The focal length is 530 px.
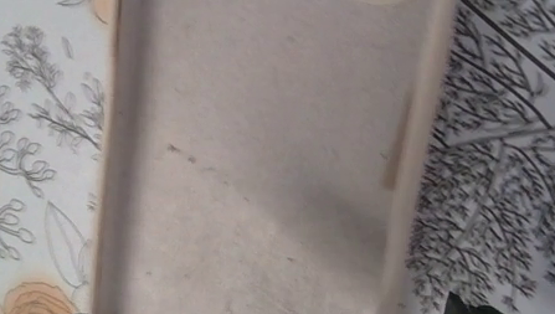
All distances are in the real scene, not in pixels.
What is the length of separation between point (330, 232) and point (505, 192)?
0.038m

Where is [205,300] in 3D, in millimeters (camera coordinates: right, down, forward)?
(-19, 37, 138)

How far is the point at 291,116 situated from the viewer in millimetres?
122

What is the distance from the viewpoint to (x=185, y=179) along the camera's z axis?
0.136 meters

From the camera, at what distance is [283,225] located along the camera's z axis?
0.415 feet

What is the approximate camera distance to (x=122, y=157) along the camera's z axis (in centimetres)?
14.3

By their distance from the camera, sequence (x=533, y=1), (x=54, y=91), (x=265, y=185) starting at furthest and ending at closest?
(x=54, y=91) > (x=265, y=185) > (x=533, y=1)

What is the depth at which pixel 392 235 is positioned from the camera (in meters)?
0.116

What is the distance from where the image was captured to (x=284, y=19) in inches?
4.71

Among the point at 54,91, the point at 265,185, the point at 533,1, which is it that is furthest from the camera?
the point at 54,91

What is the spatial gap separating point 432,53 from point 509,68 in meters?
0.015

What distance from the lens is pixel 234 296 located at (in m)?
0.135

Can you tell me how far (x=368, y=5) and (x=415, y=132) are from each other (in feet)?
0.093

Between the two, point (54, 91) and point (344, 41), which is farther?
point (54, 91)

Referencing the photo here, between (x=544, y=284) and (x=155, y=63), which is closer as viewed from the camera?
(x=544, y=284)

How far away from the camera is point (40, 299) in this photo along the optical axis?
16.2cm

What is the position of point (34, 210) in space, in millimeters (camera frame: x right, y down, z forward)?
(-73, 16, 158)

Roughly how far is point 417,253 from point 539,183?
2.8cm

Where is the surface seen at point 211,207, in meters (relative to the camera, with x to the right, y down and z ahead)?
(-0.016, 0.013, 0.134)

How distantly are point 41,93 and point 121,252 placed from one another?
2.00 inches

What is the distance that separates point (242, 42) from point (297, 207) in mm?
41

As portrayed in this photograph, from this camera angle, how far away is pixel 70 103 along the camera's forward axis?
0.147 metres

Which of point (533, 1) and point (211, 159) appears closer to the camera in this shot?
point (533, 1)
